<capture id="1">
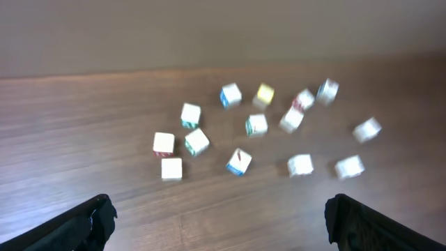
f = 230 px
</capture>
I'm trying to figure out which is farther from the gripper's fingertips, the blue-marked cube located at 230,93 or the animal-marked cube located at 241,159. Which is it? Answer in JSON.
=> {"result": "blue-marked cube"}
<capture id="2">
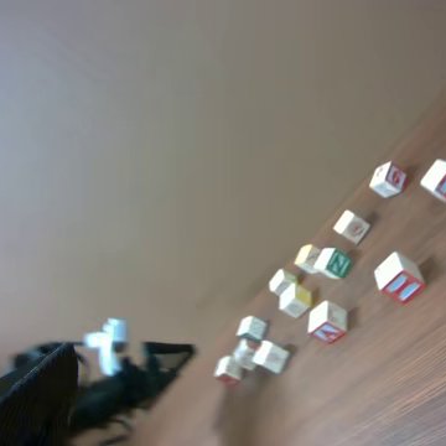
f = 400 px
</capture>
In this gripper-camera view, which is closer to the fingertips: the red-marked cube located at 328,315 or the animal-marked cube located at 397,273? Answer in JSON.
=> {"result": "animal-marked cube"}
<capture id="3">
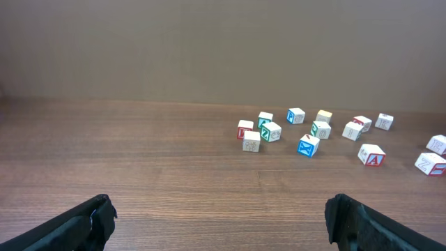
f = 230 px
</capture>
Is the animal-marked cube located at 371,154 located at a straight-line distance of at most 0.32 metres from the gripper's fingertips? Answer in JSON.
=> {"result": false}
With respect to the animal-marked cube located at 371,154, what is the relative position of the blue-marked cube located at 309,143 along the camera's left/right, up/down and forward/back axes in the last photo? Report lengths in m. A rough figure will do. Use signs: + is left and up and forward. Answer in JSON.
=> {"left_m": 0.11, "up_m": 0.02, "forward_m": 0.02}
